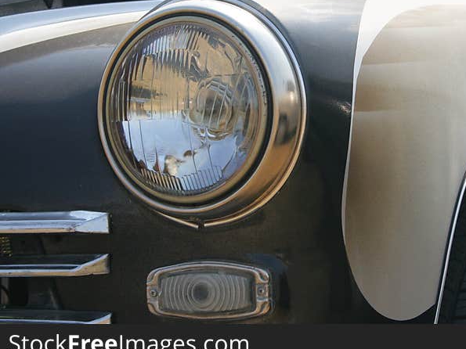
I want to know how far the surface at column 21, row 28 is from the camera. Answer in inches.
Relative to the camera, the surface at column 21, row 28 sits at a depth of 60.5 inches.
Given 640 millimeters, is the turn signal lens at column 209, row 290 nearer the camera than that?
No.
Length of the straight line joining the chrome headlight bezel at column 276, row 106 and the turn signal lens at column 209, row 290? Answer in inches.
The distance separating the chrome headlight bezel at column 276, row 106 and the turn signal lens at column 209, row 290 is roughly 7.8 inches.
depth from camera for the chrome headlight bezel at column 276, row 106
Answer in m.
Relative to the camera, the chrome headlight bezel at column 276, row 106 sits at a depth of 1.257 meters.
